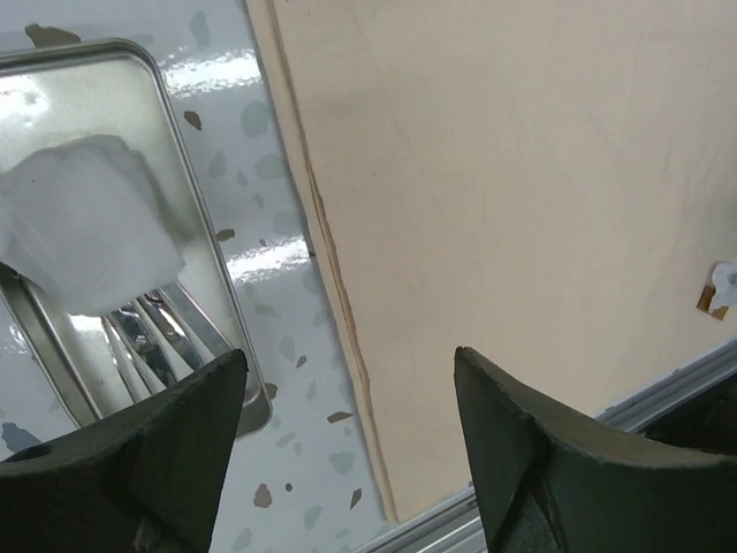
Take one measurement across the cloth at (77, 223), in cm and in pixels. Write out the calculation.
Physical size ≈ 7.3 cm
Edges: (48, 149), (111, 310)
Apparent size = √((111 − 48)² + (310 − 149)²) = 173 px
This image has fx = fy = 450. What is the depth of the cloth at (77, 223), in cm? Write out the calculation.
Depth = focal length × physical size ÷ apparent size = 450 × 7.3 ÷ 173 = 19.0 cm
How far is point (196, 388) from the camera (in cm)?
10.6
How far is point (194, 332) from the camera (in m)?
0.247
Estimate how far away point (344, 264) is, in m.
0.268
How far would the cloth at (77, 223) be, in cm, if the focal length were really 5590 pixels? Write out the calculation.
Depth = focal length × physical size ÷ apparent size = 5590 × 7.3 ÷ 173 = 235.9 cm
